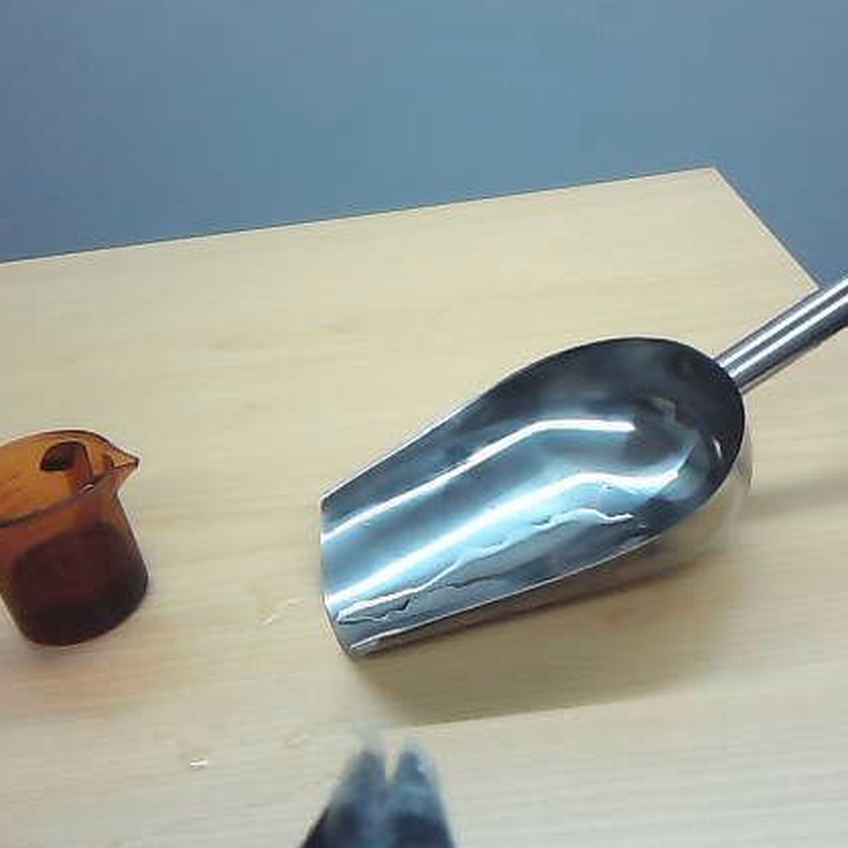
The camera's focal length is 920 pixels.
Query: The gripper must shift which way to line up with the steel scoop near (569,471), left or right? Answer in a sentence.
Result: Horizontally, the steel scoop near (569,471) is offset from the gripper to the right.
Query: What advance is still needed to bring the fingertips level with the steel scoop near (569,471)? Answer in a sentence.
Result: For the fingertips to be even with the steel scoop near (569,471), the arm must advance 233 mm.
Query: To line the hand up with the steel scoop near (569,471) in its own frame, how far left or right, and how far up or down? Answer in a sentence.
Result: The in-plane displacement from the gripper axis to the steel scoop near (569,471) amounts to 40 mm to the right and 127 mm down.
